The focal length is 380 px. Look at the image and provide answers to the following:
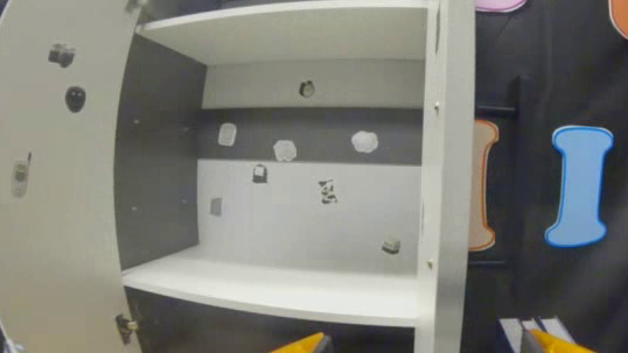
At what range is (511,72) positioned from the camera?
637 millimetres

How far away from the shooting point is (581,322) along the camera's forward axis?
0.625 m

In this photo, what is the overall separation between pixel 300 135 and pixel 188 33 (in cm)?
30.7

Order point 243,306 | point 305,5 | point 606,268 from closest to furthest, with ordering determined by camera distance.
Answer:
point 305,5, point 243,306, point 606,268

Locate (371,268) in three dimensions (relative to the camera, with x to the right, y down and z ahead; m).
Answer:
(0.106, 0.202, 0.691)

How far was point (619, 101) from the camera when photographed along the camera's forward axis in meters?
0.561

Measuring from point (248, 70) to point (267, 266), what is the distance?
1.439 feet

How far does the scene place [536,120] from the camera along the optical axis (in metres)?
0.630

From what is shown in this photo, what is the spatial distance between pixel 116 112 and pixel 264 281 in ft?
1.275

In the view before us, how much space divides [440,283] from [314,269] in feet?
1.762

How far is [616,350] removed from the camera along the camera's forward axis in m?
0.595

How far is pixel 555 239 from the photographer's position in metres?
0.638

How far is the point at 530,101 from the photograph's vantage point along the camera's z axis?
0.630m

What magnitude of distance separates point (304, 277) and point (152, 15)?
574 millimetres

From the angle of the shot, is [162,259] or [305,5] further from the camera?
[162,259]

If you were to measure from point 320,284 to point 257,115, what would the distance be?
15.14 inches

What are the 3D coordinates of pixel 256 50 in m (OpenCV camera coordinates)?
(-0.116, -0.254, 0.639)

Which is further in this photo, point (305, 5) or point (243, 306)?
point (243, 306)

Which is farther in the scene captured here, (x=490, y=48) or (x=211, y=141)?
(x=211, y=141)

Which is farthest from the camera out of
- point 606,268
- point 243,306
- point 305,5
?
point 606,268

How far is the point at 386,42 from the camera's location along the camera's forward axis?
1.804 feet

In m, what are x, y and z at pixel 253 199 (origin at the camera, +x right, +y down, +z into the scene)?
(-0.124, 0.052, 0.748)

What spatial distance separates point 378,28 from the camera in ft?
1.611
